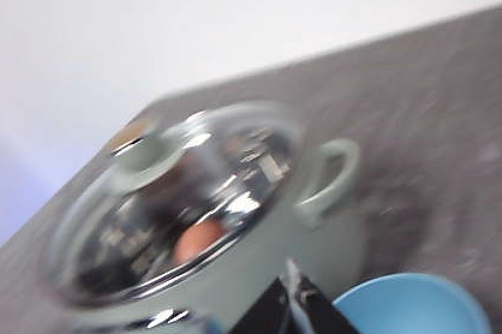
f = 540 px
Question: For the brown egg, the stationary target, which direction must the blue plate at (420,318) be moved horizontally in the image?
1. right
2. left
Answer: 2

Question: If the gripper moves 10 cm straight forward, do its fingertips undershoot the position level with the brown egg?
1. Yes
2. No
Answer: 1

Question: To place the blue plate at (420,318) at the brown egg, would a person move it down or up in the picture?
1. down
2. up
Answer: 2

